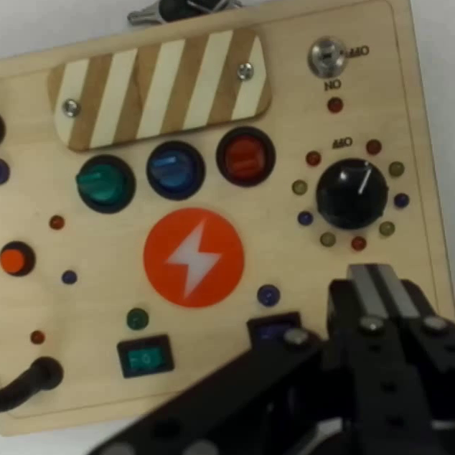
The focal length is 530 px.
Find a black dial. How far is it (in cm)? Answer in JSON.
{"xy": [352, 190], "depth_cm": 19.2}
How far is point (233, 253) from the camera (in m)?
0.21
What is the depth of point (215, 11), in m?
0.22
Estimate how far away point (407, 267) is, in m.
0.20
